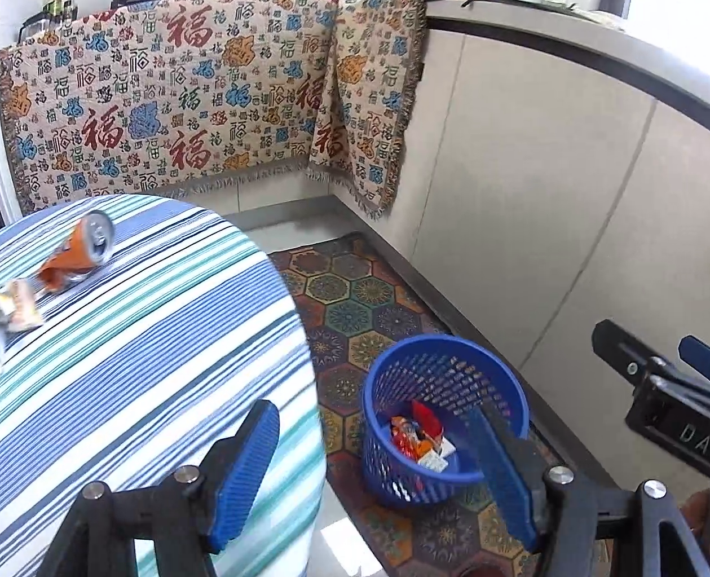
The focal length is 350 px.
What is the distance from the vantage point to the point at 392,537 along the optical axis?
495mm

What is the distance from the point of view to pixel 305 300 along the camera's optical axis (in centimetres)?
92.5

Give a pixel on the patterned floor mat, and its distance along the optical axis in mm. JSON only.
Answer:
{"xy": [356, 310], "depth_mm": 917}

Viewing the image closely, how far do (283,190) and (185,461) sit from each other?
3.374ft

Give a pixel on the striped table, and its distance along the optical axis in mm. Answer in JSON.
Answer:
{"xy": [153, 349], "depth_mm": 220}

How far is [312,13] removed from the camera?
0.713 meters

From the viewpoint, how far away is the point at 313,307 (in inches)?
35.77

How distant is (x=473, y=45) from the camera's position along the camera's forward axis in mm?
529

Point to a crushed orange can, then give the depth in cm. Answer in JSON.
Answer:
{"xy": [78, 255], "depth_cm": 22.7}

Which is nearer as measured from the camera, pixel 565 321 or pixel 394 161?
pixel 565 321

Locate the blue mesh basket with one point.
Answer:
[379, 401]

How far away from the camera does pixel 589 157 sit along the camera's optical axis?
42.4 centimetres

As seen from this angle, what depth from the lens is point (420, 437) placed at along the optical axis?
0.604m

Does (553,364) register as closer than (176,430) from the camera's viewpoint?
No

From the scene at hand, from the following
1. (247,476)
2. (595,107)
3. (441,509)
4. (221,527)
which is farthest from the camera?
(441,509)

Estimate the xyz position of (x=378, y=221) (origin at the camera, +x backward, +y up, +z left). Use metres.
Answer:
(-1.003, 0.199, -0.067)

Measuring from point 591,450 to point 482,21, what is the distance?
88.3cm

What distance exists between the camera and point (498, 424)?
0.091m

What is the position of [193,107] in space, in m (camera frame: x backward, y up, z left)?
(-0.742, 0.480, 0.429)

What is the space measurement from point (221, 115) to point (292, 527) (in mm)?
944

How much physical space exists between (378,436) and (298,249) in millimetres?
785
